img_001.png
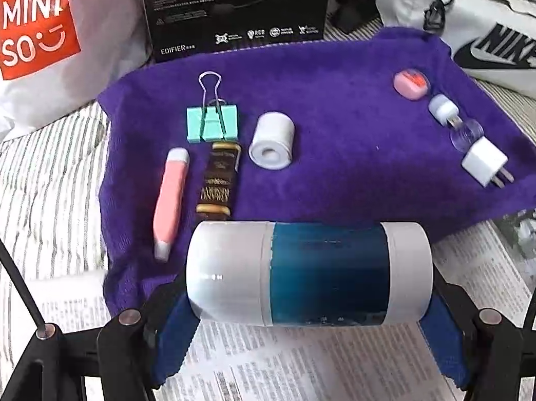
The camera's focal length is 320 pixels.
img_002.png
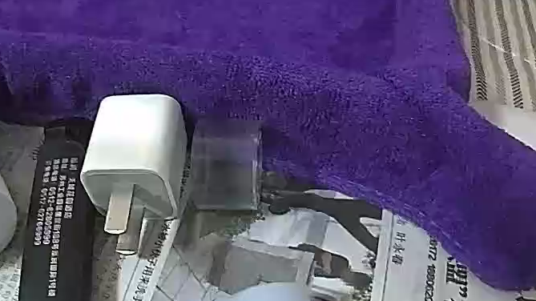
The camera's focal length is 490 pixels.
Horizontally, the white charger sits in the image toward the left.
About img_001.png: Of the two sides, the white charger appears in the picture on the right.
